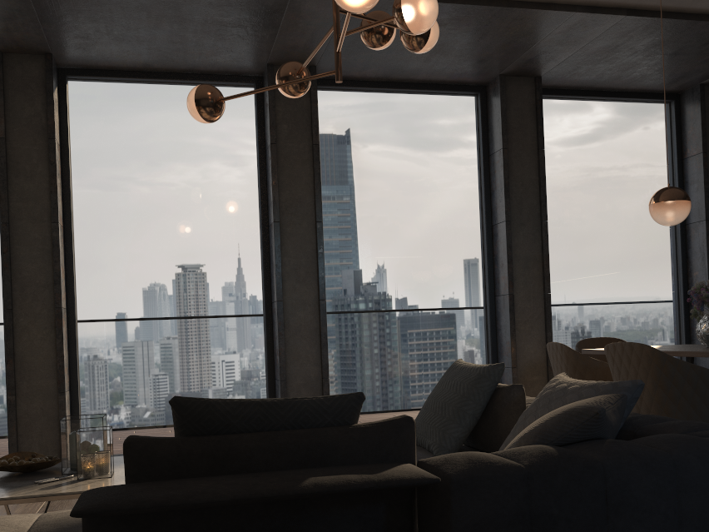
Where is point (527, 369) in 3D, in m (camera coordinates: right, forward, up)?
(1.43, 6.04, -0.85)

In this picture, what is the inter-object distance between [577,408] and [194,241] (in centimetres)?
416

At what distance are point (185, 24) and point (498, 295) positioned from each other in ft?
10.6

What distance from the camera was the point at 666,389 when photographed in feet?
11.4

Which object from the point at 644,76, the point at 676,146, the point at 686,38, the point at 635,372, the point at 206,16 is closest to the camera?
the point at 635,372

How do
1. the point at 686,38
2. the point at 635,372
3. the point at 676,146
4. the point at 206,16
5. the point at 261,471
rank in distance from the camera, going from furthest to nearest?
the point at 676,146
the point at 686,38
the point at 206,16
the point at 635,372
the point at 261,471

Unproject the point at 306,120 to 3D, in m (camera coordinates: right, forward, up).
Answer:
(-0.37, 5.78, 1.12)

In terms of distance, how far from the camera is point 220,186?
5.84 m

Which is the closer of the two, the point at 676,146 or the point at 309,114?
the point at 309,114

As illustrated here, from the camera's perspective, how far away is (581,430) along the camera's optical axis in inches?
80.4

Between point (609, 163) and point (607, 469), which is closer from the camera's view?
point (607, 469)

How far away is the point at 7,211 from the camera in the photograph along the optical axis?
5.15 m

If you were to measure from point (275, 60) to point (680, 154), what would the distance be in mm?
3803

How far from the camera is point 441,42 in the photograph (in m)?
5.49

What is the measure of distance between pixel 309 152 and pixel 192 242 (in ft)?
3.76

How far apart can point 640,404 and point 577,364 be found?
552 millimetres

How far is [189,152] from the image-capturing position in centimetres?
580

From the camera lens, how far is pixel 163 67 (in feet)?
18.7

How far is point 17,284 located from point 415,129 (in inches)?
132

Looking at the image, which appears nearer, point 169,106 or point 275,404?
point 275,404

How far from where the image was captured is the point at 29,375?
509 centimetres

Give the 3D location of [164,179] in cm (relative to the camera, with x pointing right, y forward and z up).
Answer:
(-147, 573, 66)

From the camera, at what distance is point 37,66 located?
17.5ft
